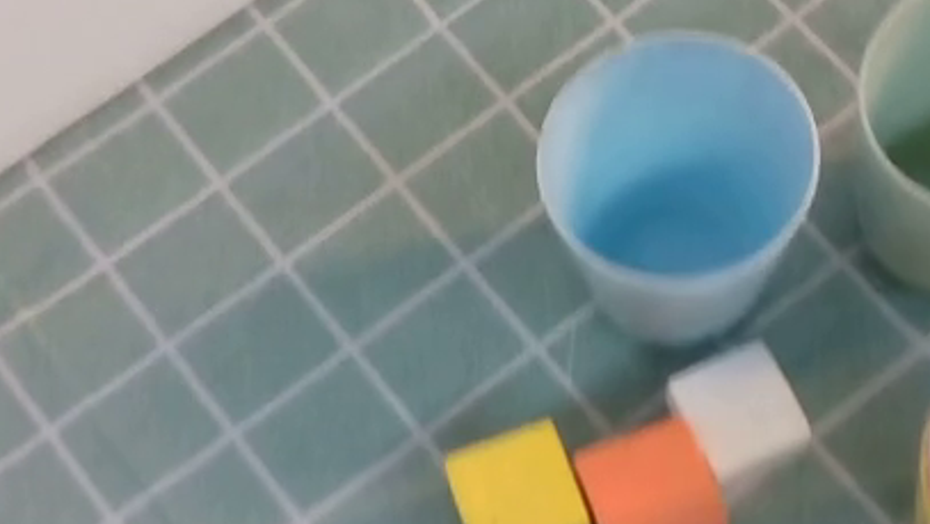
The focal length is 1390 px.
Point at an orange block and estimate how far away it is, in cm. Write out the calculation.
Pixel: (652, 488)
Opposite edges: (592, 519), (715, 474)
Apparent size = sqrt((715 - 592)^2 + (519 - 474)^2) = 131 px
True size ≈ 3.8 cm
Distance = focal length * true size / apparent size = 1390 * 3.8 / 131 = 40.3 cm
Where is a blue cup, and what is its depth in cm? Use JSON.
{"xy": [677, 149], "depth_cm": 44.0}
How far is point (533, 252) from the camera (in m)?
0.470
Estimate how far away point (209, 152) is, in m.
0.492
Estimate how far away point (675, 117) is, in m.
0.428
